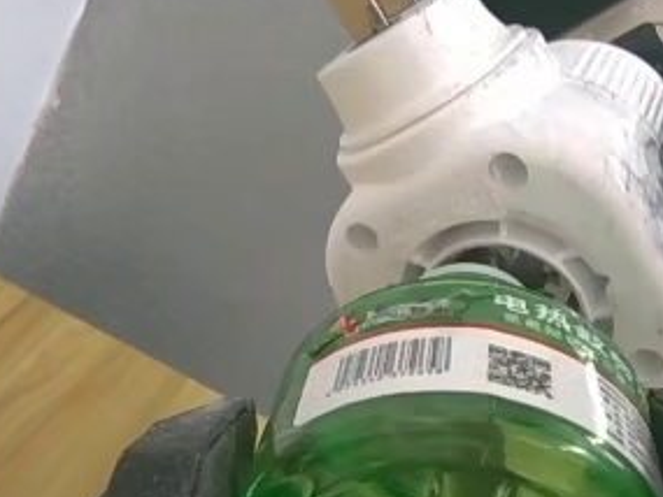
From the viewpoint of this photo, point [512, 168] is 132 millimetres away.
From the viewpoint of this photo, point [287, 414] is 91 millimetres away.
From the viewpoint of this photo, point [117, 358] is 518 millimetres away.
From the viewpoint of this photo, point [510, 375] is 84 millimetres away.
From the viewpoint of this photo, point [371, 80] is 139 millimetres away.
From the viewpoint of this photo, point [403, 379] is 85 millimetres away.
